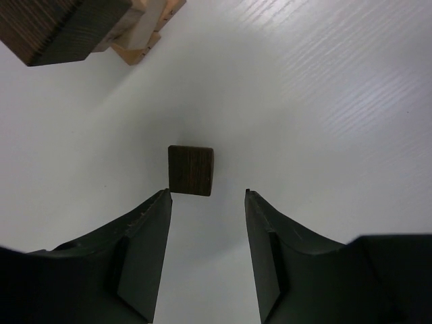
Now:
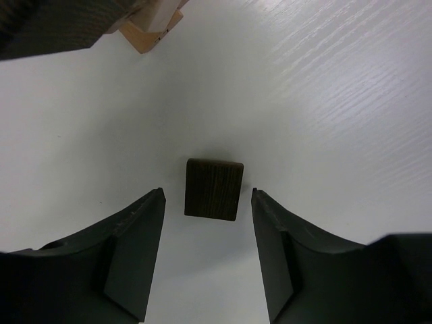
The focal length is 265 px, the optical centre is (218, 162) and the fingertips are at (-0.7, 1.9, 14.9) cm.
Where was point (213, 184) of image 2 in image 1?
[189, 165]
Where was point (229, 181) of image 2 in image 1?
[201, 162]
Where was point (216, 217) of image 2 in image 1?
[194, 192]
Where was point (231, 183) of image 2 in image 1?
[203, 164]
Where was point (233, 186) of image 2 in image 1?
[206, 166]
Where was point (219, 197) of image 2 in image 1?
[194, 175]
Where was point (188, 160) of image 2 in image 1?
[169, 147]
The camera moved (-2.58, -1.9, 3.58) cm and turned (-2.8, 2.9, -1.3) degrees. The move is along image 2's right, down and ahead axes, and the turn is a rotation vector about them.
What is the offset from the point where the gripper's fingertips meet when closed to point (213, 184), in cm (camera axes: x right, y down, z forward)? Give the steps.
Same point in image 1: (189, 165)
Lens distortion: small
Without the rotation = (189, 165) rotated by (2.8, -2.9, 1.3) degrees = (175, 151)
Parallax in x = 175 - 213 = -38 px
Pixels from centre = 175 - 218 = -43 px
Depth = (focal length · move right - pixels from centre · move ahead) / parallax = (265 · (-2.58) - (-43) · 3.58) / (-38) = (-683.7 - (-153.94)) / (-38) = -529.76 / (-38) = 13.9 cm
Right of the camera = (x - centre x) · depth / focal length = (213 - 218) · 13.9 / 265 = -0.3 cm
Down from the camera = (y - centre y) · depth / focal length = (184 - 162) · 13.9 / 265 = 1.2 cm
Offset = (right, down, depth) - fingertips = (-0.3, 1.2, 13.9) - (-0.7, 1.9, 14.9) = (0.4, -0.7, -1.0) cm
If I closed now, would that point be between the fingertips? maybe
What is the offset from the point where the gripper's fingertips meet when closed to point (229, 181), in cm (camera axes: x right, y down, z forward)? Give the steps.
Same point in image 1: (201, 162)
Lens distortion: small
Without the rotation = (201, 162) rotated by (2.8, -2.9, 1.3) degrees = (188, 148)
Parallax in x = 188 - 229 = -41 px
Pixels from centre = 188 - 218 = -30 px
Depth = (focal length · move right - pixels from centre · move ahead) / parallax = (265 · (-2.58) - (-30) · 3.58) / (-41) = (-683.7 - (-107.4)) / (-41) = -576.3 / (-41) = 14.1 cm
Right of the camera = (x - centre x) · depth / focal length = (229 - 218) · 14.1 / 265 = 0.6 cm
Down from the camera = (y - centre y) · depth / focal length = (181 - 162) · 14.1 / 265 = 1.0 cm
Offset = (right, down, depth) - fingertips = (0.6, 1.0, 14.1) - (-0.7, 1.9, 14.9) = (1.3, -0.9, -0.8) cm
If I closed now, would that point be between the fingertips? maybe
